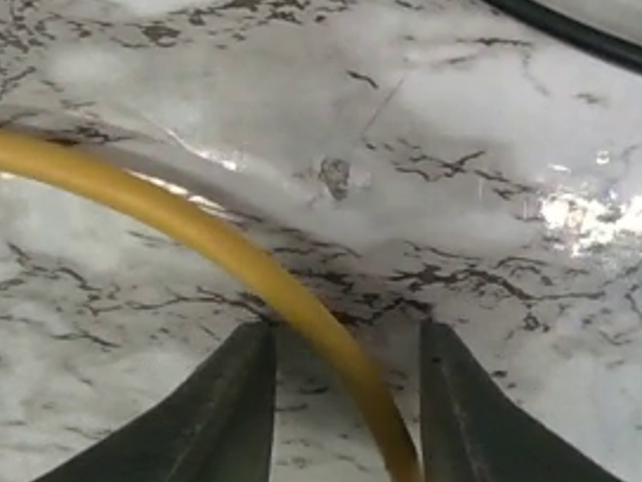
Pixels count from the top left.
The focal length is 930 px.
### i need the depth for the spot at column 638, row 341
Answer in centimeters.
15 centimeters.

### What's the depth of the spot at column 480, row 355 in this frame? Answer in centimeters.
15 centimeters.

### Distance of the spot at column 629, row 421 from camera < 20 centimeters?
Yep.

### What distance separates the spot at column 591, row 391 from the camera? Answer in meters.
0.15 meters.

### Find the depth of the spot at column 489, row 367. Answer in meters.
0.15 meters.

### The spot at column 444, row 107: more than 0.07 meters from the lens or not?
Yep.

